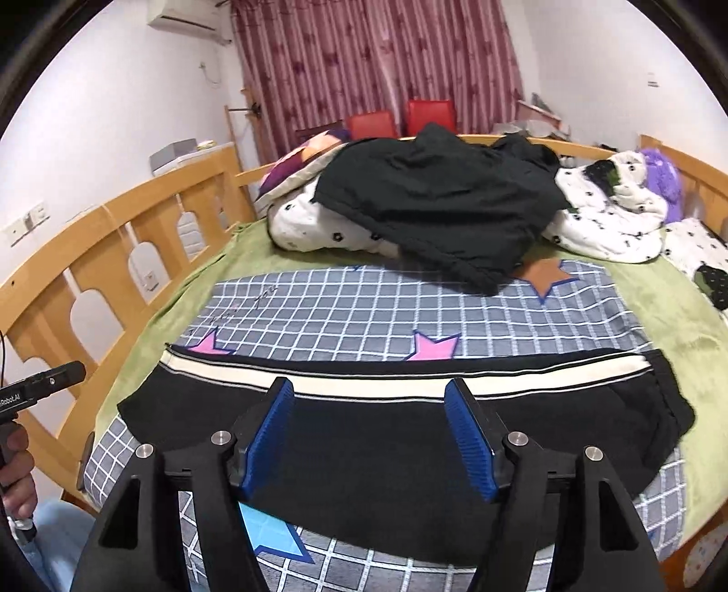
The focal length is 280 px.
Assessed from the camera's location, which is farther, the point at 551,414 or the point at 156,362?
the point at 156,362

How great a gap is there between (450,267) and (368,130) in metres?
1.829

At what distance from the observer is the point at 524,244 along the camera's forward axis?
489mm

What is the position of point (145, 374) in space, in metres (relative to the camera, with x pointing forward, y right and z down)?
(0.475, -0.509, 0.146)

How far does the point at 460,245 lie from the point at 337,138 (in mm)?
490

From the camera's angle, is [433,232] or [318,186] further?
[318,186]

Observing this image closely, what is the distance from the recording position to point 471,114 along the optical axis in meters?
1.805

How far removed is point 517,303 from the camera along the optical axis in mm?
480

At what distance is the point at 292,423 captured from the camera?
353 millimetres

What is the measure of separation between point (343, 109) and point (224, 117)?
38.49 inches

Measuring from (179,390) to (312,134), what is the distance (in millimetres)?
2240

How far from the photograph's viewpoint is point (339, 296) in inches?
23.23

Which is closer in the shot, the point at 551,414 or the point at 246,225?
the point at 551,414

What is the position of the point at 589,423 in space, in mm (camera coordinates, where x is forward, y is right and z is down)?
(248, 277, 142)

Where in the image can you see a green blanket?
[673, 328]

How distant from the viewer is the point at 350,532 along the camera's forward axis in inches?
9.04

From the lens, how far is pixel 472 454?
7.8 centimetres

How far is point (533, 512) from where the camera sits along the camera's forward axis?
0.146 ft
